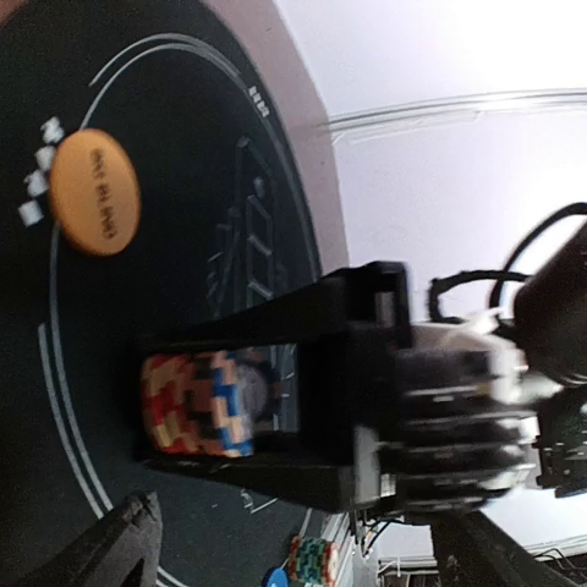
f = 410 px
What's the approach distance from the fingertips to the orange disc marked BIG BLIND at pixel (94, 188)?
Answer: 76 millimeters in the pointing direction.
What is the two-direction offset between the gripper axis and the orange disc marked BIG BLIND at pixel (94, 188)?
Answer: 75 millimeters left and 69 millimeters up should do it.
